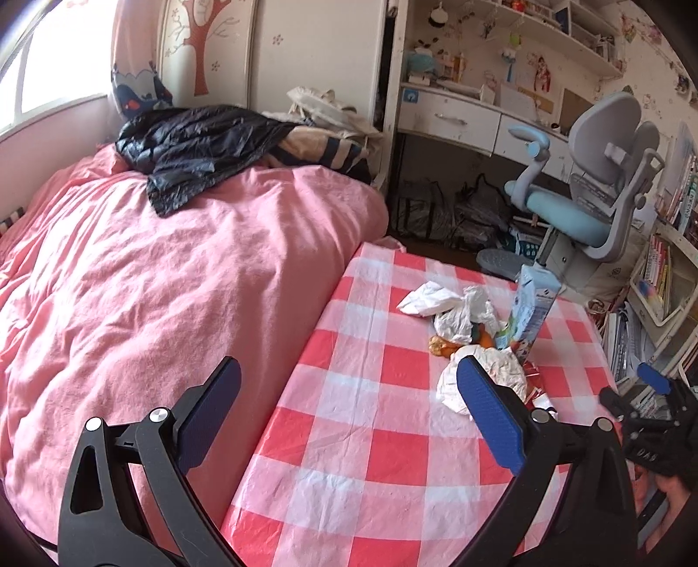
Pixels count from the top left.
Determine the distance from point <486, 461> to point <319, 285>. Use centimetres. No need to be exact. 30
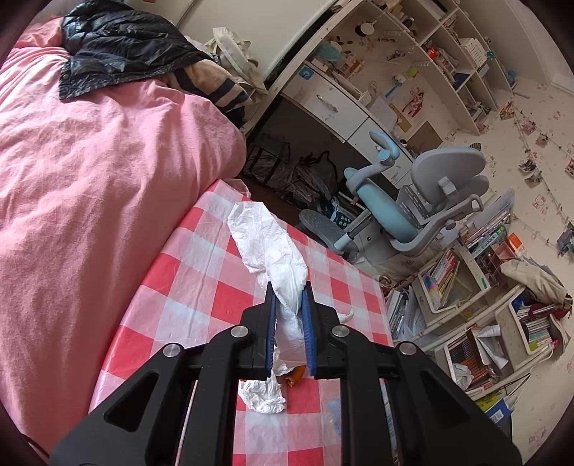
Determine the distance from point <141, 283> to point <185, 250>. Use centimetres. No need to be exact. 8
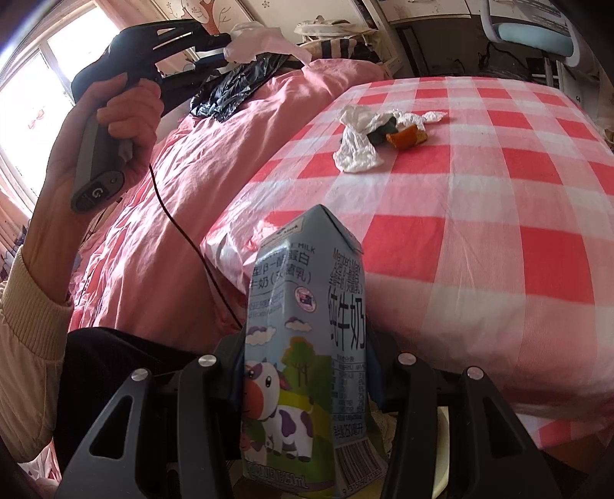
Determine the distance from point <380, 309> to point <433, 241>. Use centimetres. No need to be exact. 6
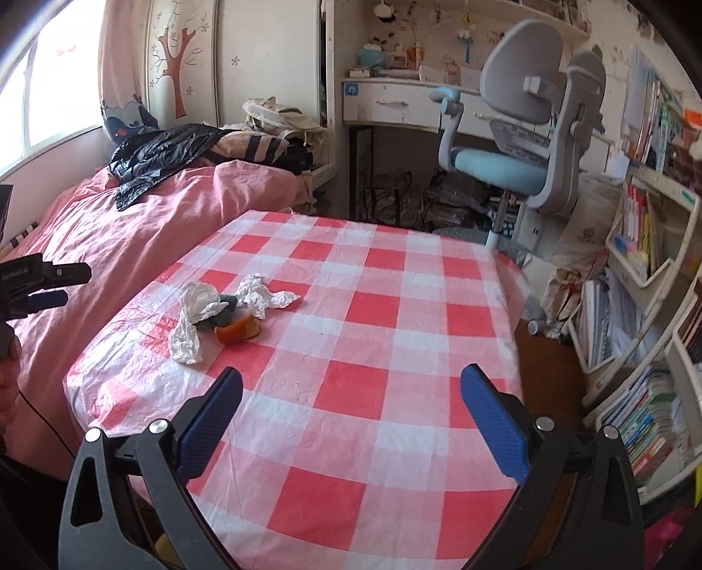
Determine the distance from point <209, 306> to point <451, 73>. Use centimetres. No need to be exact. 163
